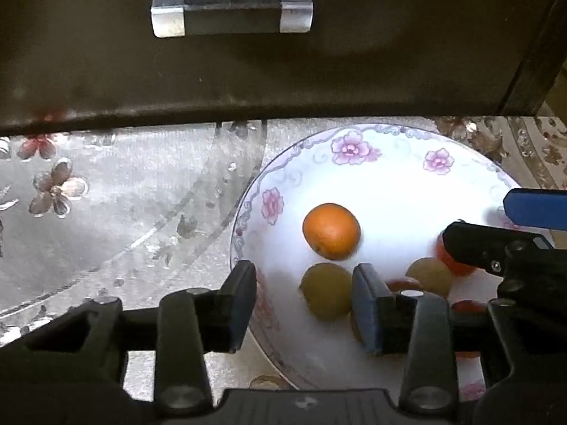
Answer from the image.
**the orange seen at (330, 229), width**
About 3.0 centimeters, judging by the image.

**In this picture, how far from the camera is the small olive-brown round fruit seen at (324, 285)?**
It's roughly 19.5 centimeters from the lens.

